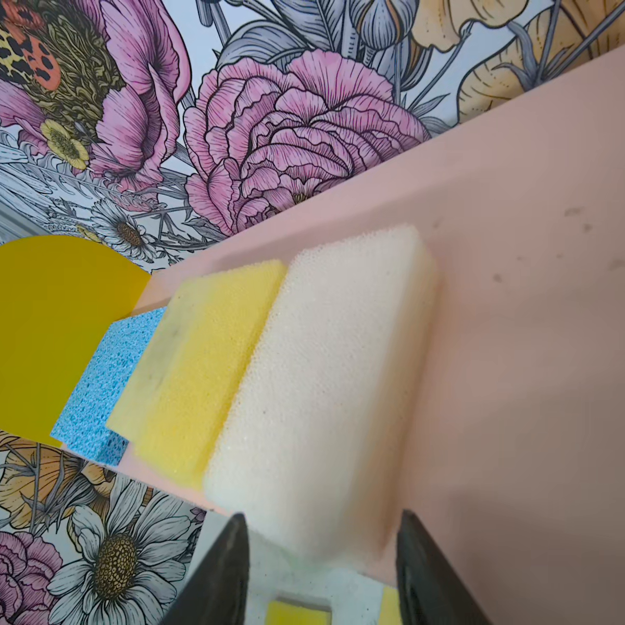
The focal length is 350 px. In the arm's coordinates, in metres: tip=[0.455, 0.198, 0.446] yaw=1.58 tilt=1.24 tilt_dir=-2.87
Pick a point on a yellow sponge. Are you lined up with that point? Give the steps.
Yellow sponge: pixel (170, 413)
Spot straight below the gripper: (361, 544)
Offset right in the picture ≈ -0.102 m
Offset up in the picture ≈ 0.066 m
Picture right, in the arm's axes = (cos(yaw), sin(yaw)) = (cos(1.58), sin(1.58)) = (-0.009, 1.000)
Picture up, in the arm's axes = (-sin(yaw), cos(yaw)) = (-1.000, -0.009)
Move = offset right * picture right + offset up * picture up = -0.102 * (-0.009, 1.000) + 0.066 * (-1.000, -0.009) = (-0.065, -0.103) m
New position = tip + move = (0.455, 0.198) + (-0.065, -0.103) = (0.390, 0.095) m
Distance to move = sqrt((-0.065)^2 + (-0.103)^2) = 0.122 m
Lined up (within 0.02 m)? 0.122 >= 0.02, so no
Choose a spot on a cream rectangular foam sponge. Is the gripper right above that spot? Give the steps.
Cream rectangular foam sponge: pixel (305, 461)
Spot straight below the gripper: (361, 544)
Offset right in the picture ≈ -0.012 m
Offset up in the picture ≈ 0.023 m
Picture right, in the arm's axes = (cos(yaw), sin(yaw)) = (cos(1.58), sin(1.58)) = (-0.009, 1.000)
Picture up, in the arm's axes = (-sin(yaw), cos(yaw)) = (-1.000, -0.009)
Move = offset right * picture right + offset up * picture up = -0.012 * (-0.009, 1.000) + 0.023 * (-1.000, -0.009) = (-0.023, -0.012) m
New position = tip + move = (0.455, 0.198) + (-0.023, -0.012) = (0.432, 0.186) m
Distance to move = sqrt((-0.023)^2 + (-0.012)^2) = 0.026 m
Lined up (within 0.02 m)? 0.026 >= 0.02, so no
